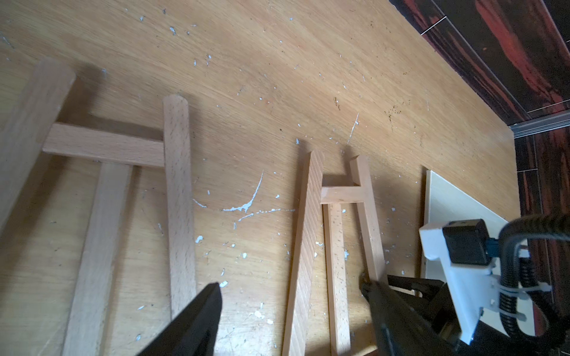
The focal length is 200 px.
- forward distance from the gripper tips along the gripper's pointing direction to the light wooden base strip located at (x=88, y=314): 0.021 meters
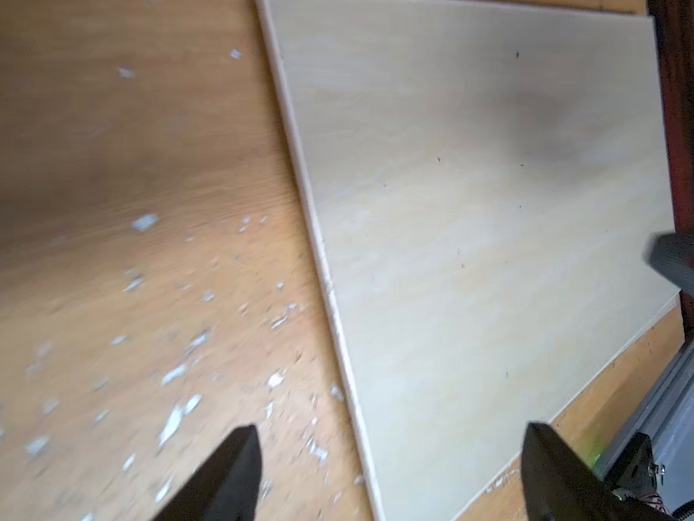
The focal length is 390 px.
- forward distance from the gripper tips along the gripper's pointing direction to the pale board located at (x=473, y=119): 0.213 meters
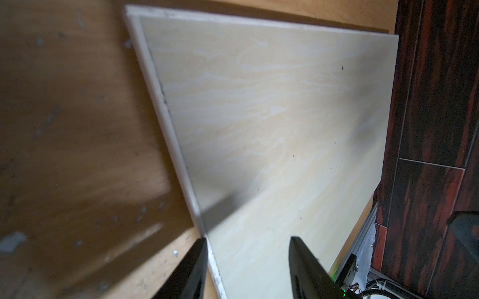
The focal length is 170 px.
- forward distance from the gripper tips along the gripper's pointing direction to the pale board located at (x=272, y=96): 0.056 meters
